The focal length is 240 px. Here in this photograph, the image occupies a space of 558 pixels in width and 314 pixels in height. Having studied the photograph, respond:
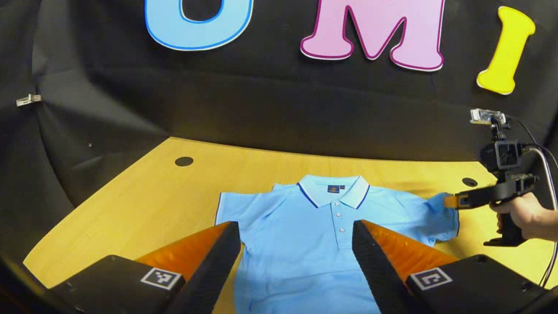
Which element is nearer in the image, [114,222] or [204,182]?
[114,222]

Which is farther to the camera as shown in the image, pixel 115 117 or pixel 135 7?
pixel 115 117

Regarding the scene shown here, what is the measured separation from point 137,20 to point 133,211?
20.03 inches

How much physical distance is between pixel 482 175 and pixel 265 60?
2.380 ft

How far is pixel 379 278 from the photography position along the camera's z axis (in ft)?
0.320

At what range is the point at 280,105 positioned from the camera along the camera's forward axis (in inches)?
21.24

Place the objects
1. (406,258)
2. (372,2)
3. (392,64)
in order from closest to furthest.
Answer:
(406,258)
(372,2)
(392,64)

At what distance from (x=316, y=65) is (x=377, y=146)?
0.299m

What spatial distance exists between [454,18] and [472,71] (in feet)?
0.535

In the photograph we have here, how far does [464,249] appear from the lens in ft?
0.991

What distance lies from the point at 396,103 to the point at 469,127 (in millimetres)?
270

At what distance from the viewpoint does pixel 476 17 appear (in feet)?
0.998

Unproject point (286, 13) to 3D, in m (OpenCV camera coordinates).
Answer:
(0.010, -0.330, 0.388)

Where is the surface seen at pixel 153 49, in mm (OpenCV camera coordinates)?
(-325, -286, 461)

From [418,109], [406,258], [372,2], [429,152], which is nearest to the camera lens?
[406,258]

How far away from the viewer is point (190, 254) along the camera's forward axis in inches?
4.42

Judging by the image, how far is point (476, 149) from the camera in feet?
1.774

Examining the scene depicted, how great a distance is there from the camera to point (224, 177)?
0.541 m

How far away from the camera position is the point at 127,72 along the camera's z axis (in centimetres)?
50.6

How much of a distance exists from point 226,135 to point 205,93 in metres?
0.144

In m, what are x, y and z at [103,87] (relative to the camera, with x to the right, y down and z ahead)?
(-0.548, -0.207, 0.532)

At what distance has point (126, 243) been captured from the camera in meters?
0.327

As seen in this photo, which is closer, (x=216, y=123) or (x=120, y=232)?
(x=120, y=232)
